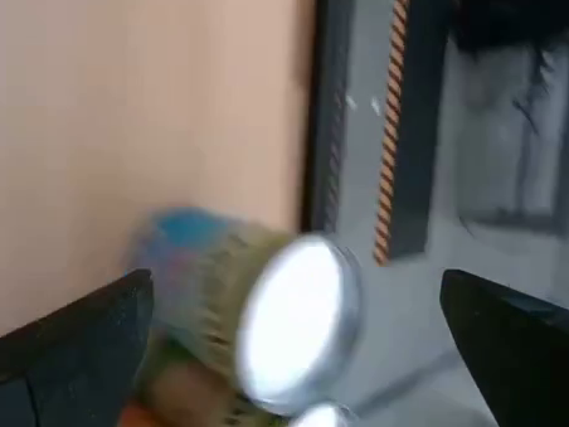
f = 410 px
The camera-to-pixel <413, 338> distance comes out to 209.8 cm.
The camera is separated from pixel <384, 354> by 194.1 cm.
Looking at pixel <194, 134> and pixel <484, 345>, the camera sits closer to pixel <484, 345>.
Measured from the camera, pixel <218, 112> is 22.3 cm away.
